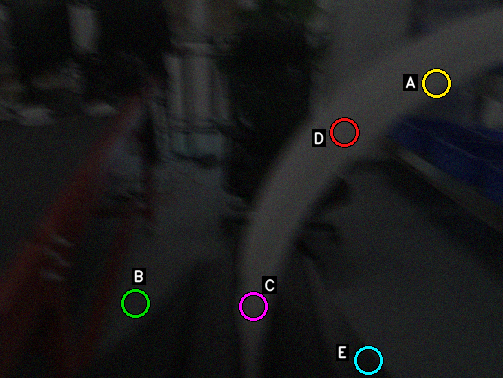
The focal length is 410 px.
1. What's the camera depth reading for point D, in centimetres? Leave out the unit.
7.6
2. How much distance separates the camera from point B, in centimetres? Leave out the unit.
173.0
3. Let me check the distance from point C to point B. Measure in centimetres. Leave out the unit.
177.1
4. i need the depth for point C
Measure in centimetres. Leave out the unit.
8.7
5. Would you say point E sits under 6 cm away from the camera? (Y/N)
N.
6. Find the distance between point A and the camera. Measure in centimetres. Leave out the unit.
7.3
